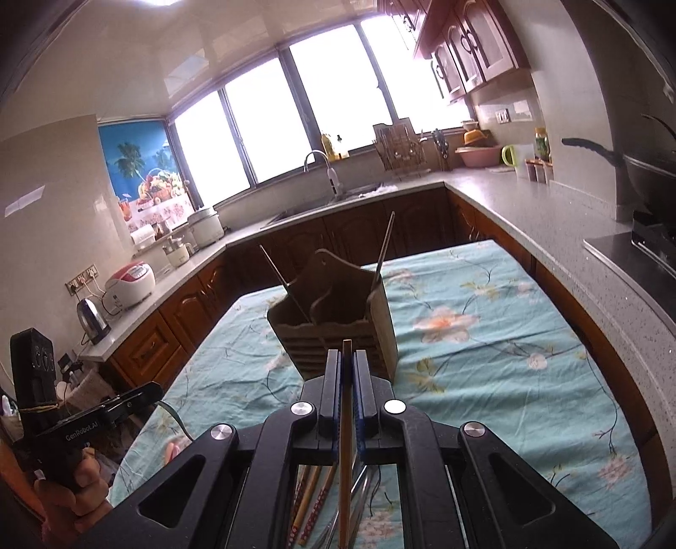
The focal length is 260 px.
**Quick one: point <523, 357> nearer the lens than point <192, 126>? Reply YES or NO.**
YES

**Quick one: point <185, 134> nearer the lens than point <389, 447>? Reply YES or NO.**
NO

**Say the depth of point <155, 124>.**
5.3 ft

**the camera and point <241, 199> less than 10 ft apart? Reply YES or NO.**
YES

**Find the distance between point <327, 196> and the camera.**
6.3 ft

